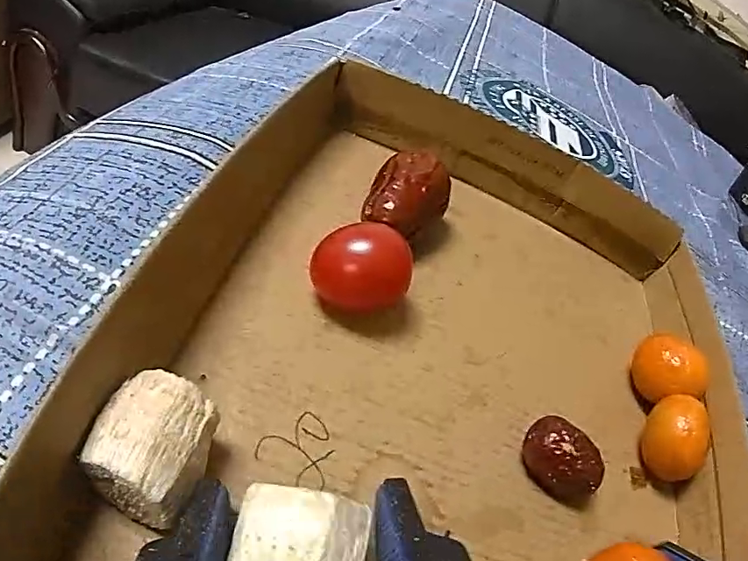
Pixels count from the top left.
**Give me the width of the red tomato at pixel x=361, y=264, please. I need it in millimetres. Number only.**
32

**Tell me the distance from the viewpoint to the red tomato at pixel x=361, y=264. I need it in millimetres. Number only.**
161

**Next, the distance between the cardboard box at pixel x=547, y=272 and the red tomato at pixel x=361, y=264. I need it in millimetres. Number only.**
117

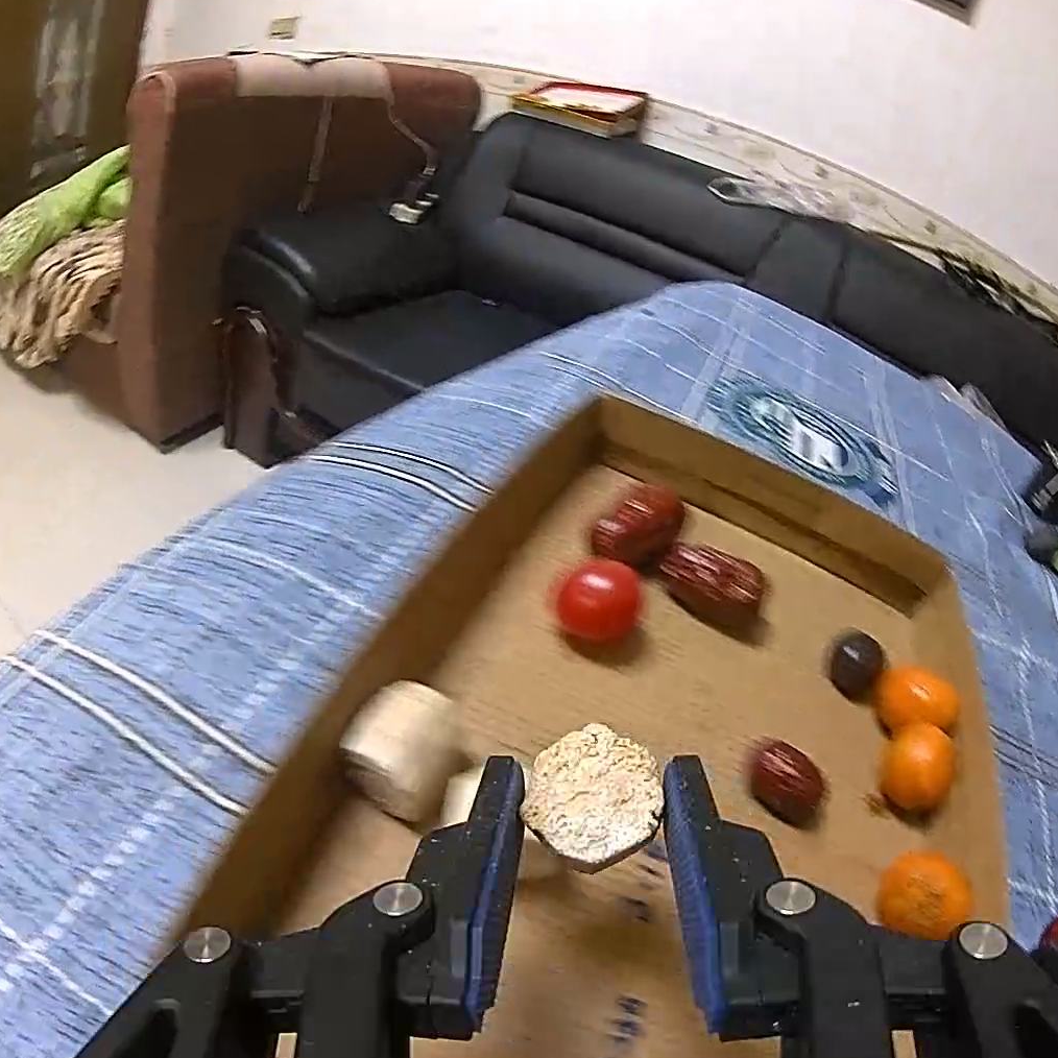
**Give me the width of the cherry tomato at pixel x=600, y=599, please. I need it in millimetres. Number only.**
31

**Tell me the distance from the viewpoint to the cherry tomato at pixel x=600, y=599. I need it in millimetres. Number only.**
215

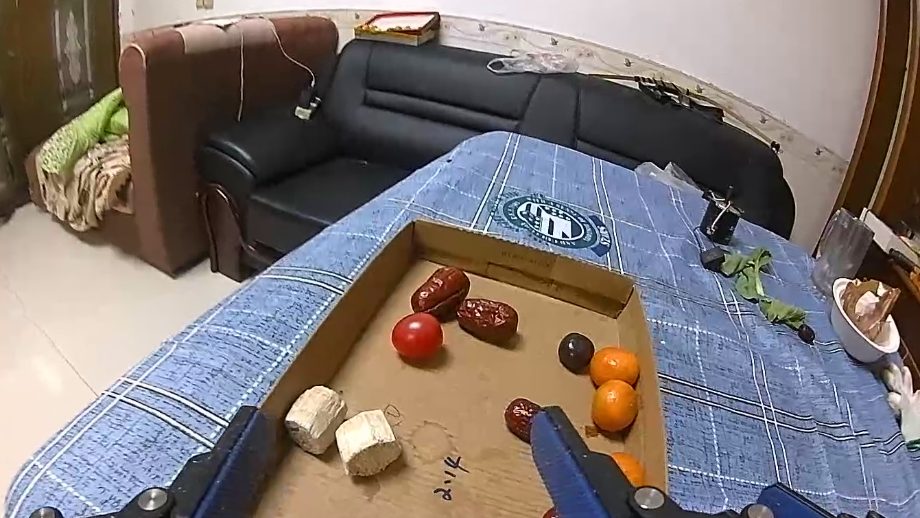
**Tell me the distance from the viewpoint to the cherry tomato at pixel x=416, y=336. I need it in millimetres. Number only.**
264

